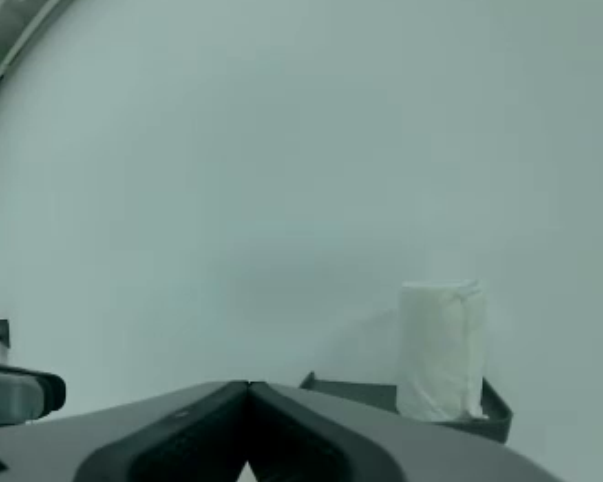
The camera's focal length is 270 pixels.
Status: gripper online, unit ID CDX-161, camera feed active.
What depth does the camera see the spot near (402, 110) at?
Answer: ~0.297 m
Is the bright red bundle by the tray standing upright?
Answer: The bundle by the tray is white, not red, and it does look upright in the picture.
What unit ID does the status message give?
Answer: CDX-161
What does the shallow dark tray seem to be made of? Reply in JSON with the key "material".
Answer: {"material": "plastic"}
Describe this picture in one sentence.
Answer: A robot gripper points towards a pale, plain surface where a white, wrapped-looking bundle sits at a dark, shallow tray.
